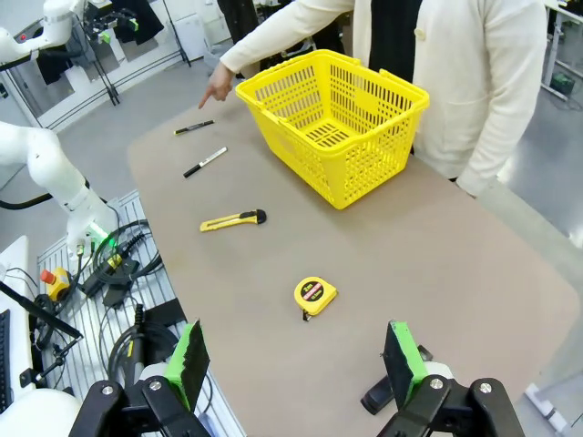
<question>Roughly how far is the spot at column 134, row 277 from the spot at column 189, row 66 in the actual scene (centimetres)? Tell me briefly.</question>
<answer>About 361.5 cm, straight-line.</answer>
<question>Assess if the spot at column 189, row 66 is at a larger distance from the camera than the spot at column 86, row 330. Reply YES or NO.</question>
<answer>YES.</answer>
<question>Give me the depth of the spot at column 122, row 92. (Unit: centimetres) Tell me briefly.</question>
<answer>About 368.0 cm.</answer>
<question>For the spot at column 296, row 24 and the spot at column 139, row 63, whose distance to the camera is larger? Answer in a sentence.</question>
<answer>The spot at column 139, row 63, it's more distant.</answer>
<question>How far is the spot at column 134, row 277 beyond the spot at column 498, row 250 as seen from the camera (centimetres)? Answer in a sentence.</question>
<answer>That's about 27.5 cm.</answer>
